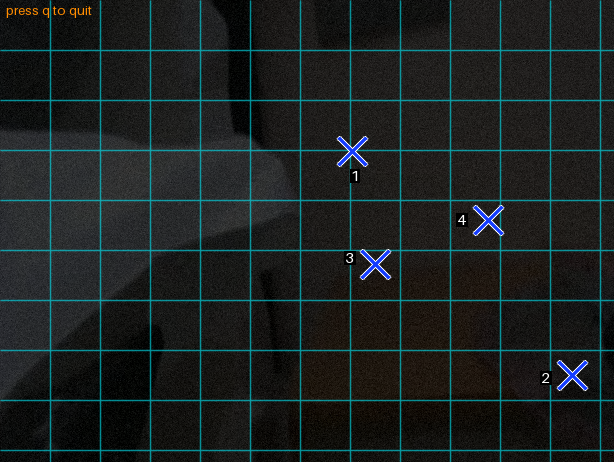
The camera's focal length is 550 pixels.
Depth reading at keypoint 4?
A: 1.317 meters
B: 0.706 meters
B
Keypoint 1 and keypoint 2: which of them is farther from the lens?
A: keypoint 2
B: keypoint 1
B
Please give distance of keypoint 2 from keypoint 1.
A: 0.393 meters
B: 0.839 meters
A
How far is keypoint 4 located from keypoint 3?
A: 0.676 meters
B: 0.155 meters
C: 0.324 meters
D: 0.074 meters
B
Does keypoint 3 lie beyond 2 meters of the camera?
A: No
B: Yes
A
